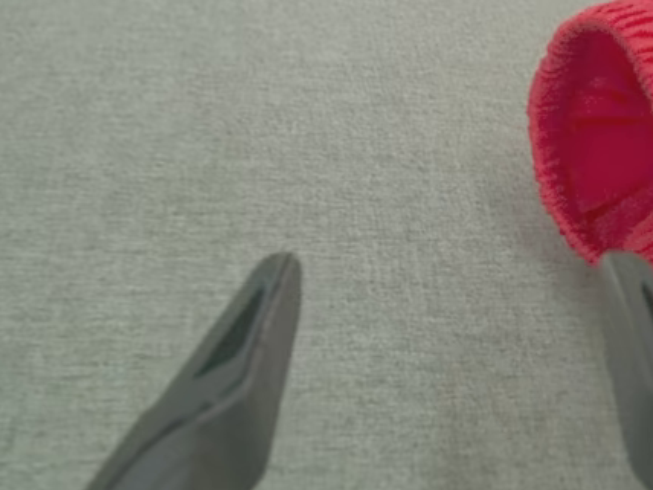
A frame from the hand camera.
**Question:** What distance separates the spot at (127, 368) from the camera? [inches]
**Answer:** From where the picture was taken, the spot at (127, 368) is about 7.0 in away.

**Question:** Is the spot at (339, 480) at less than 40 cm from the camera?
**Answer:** Yes.

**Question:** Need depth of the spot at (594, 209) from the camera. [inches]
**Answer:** From the viewpoint of this photo, the spot at (594, 209) is 7.7 in away.

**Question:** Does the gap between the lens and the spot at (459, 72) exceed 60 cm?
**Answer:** No.

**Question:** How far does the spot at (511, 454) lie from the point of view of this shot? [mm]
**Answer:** The estimated depth of the spot at (511, 454) from the camera is 166 mm.

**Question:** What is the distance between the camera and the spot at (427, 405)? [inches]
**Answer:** From the lens, the spot at (427, 405) is about 6.8 in away.

